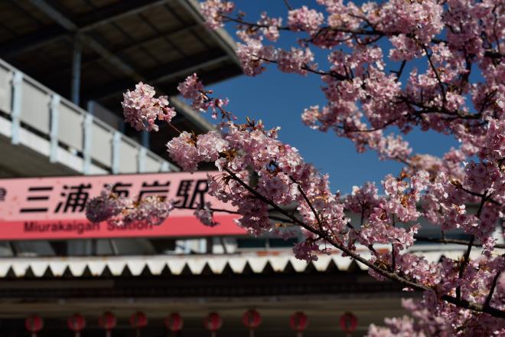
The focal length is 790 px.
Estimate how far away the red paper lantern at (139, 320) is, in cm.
1203.9
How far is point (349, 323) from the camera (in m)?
11.648
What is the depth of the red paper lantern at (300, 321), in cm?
1164.1
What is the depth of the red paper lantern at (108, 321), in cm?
1210.2
